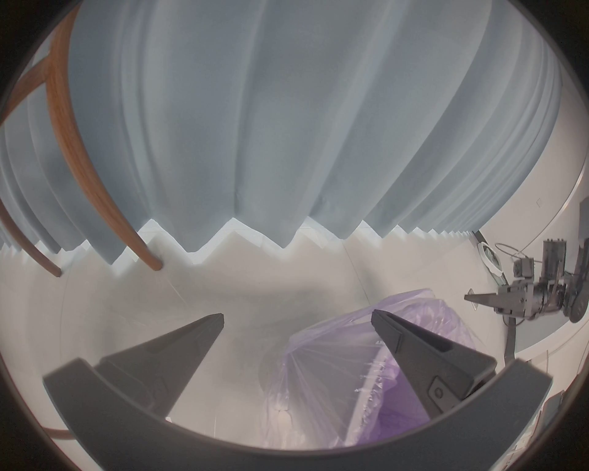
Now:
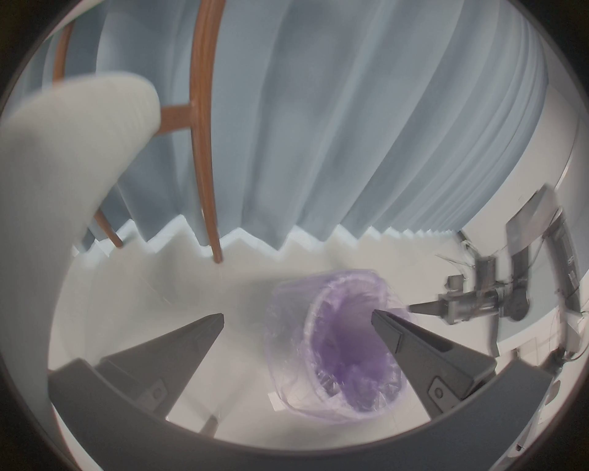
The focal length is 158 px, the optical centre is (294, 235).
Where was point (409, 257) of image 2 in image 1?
[435, 261]
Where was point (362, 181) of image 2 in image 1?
[406, 157]
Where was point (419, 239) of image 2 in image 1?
[443, 239]
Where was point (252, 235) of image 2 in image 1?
[250, 229]
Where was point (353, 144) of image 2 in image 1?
[397, 103]
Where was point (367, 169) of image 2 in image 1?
[415, 140]
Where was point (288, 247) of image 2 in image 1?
[299, 245]
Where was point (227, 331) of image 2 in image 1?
[210, 362]
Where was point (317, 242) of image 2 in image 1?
[335, 240]
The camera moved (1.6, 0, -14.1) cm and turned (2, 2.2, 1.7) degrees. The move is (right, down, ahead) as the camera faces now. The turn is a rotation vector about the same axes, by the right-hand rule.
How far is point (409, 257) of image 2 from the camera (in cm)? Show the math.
Same point in image 1: (435, 261)
Lens distortion: too large to triangulate
Depth by eye ≈ 76.4 cm
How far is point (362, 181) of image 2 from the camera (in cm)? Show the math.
Same point in image 1: (406, 157)
Lens distortion: too large to triangulate
Depth by eye ≈ 39.6 cm
